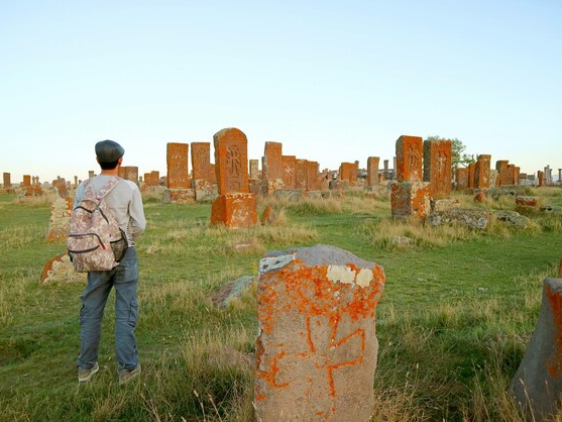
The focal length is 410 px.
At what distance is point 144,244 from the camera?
7.98 meters

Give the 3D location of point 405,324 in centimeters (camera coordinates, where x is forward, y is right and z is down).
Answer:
(343, 102, 94)

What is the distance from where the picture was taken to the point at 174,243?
792 centimetres

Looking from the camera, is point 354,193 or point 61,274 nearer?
point 61,274

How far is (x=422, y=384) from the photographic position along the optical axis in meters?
2.55

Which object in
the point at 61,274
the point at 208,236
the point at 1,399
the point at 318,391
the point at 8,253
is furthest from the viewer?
the point at 208,236

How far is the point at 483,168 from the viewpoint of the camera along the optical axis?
19.2 m

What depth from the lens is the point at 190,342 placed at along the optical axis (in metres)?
3.06

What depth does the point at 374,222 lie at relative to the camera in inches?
415

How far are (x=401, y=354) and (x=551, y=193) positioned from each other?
23.0 m

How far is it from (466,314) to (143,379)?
2768mm

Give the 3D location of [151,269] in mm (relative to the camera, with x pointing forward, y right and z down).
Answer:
(6086, -1921, 862)

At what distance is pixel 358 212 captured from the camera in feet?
45.7

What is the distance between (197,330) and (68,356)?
1.01 m

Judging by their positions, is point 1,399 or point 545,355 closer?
point 545,355

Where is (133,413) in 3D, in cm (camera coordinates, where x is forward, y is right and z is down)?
(238, -86, 118)

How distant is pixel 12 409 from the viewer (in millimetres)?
2356

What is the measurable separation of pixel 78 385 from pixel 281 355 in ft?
5.25

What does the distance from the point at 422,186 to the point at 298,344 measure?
941cm

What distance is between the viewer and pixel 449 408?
7.88 feet

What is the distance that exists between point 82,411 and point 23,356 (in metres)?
1.26

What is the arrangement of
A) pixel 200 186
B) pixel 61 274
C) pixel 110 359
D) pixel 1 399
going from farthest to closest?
pixel 200 186
pixel 61 274
pixel 110 359
pixel 1 399

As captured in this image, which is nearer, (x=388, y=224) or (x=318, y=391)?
(x=318, y=391)
